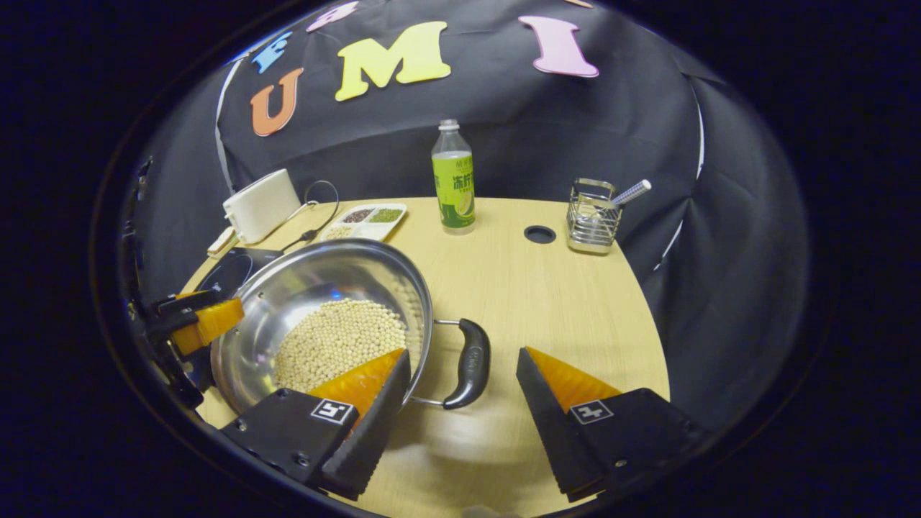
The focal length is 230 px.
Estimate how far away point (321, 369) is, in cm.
18.9
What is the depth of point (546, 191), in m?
0.58
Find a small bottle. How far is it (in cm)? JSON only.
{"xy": [452, 155], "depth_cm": 30.0}
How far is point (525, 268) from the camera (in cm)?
31.2
